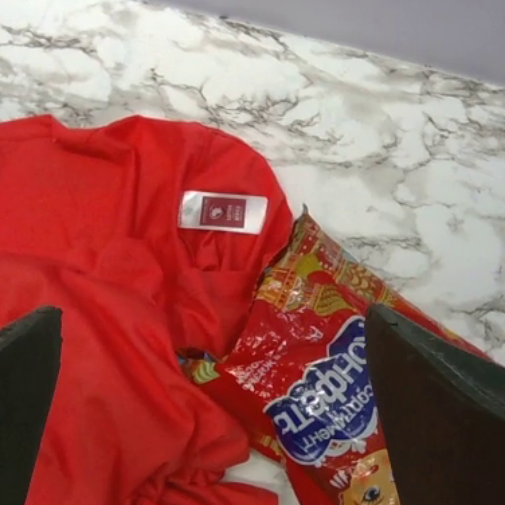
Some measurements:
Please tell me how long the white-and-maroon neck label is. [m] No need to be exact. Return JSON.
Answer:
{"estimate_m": 0.07}
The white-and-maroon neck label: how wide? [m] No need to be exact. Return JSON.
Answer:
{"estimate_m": 0.03}
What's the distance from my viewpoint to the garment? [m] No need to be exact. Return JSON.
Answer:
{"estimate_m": 0.47}
